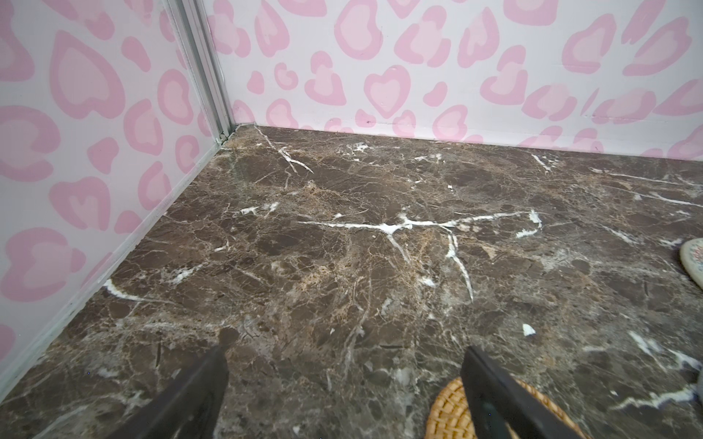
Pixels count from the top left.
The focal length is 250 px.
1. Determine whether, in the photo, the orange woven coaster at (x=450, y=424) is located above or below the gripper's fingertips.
below
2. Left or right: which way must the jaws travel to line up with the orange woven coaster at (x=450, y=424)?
right
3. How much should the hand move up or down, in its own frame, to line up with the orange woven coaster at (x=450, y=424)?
down 8.8 centimetres
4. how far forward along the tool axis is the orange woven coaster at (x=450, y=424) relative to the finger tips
2.1 centimetres
